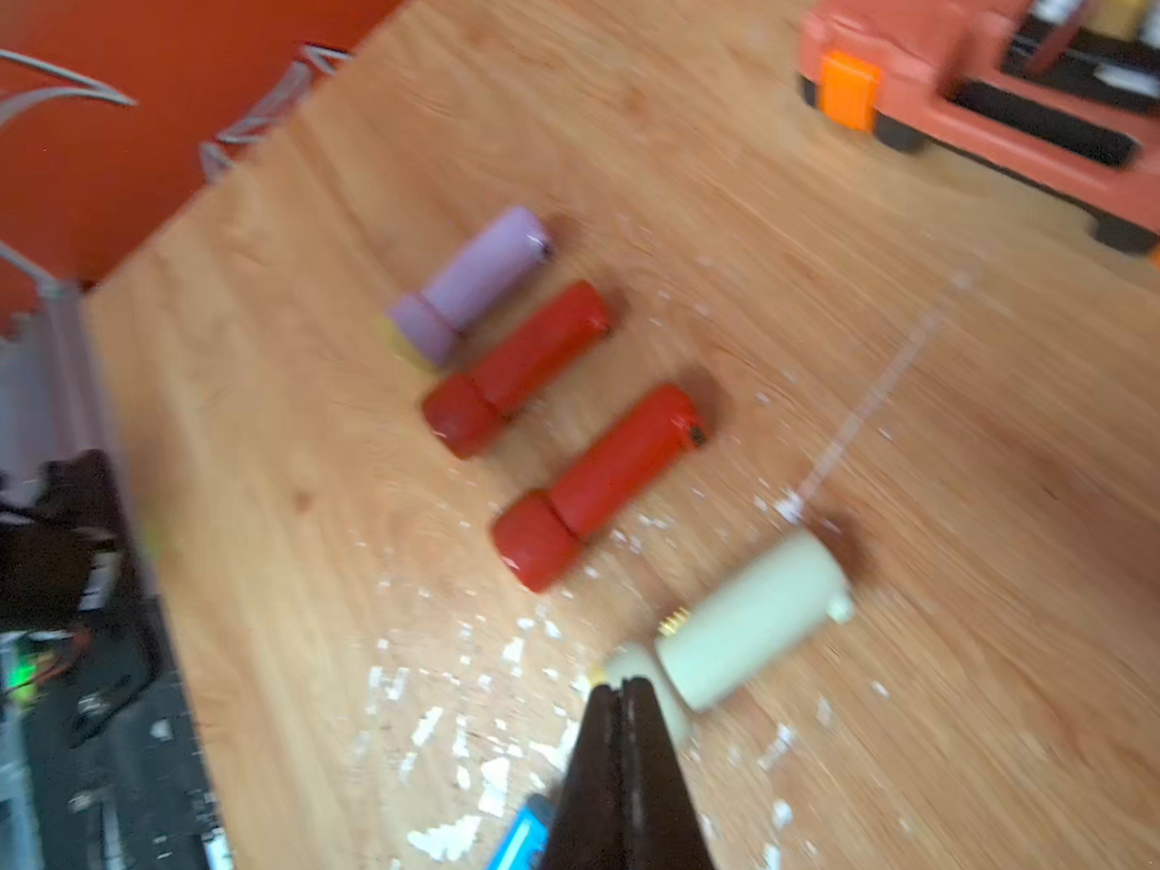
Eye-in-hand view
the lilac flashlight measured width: 0.039m
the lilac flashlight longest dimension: 0.112m
